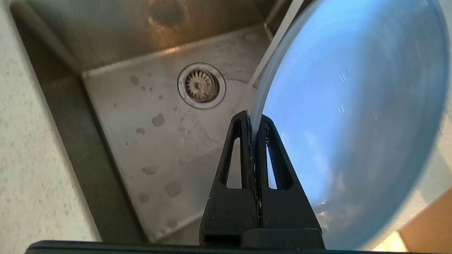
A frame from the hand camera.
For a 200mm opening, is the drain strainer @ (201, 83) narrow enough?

yes

